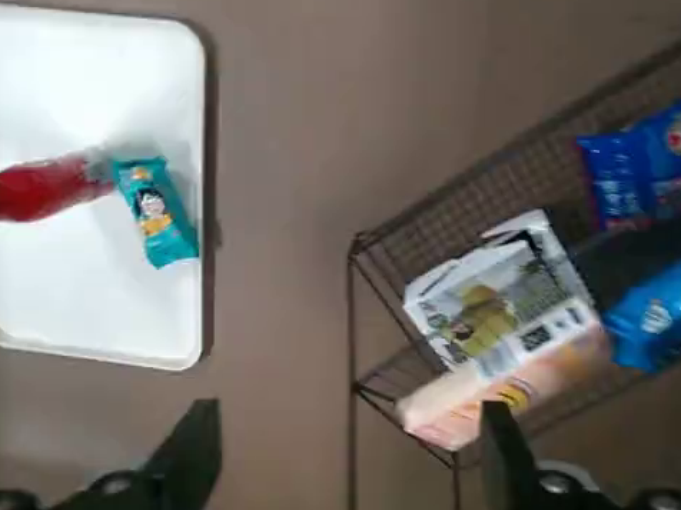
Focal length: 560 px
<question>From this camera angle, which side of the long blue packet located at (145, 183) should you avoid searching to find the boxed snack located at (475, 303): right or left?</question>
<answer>left</answer>
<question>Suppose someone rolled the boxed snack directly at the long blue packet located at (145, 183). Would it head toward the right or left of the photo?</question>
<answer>left</answer>
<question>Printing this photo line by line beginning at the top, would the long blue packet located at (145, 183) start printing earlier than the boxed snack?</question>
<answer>yes</answer>
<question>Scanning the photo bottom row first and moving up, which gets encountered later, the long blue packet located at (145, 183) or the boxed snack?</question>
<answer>the long blue packet</answer>
